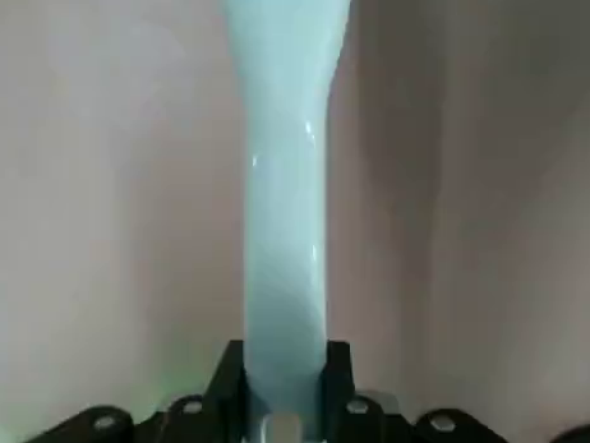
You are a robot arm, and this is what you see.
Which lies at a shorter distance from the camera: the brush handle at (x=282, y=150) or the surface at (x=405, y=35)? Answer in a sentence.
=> Of the brush handle at (x=282, y=150) and the surface at (x=405, y=35), the one in front from the camera's view is the brush handle at (x=282, y=150).
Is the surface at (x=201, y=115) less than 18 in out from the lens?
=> Yes.
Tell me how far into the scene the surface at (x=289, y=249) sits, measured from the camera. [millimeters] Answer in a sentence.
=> Measured from the camera, the surface at (x=289, y=249) is 134 mm away.
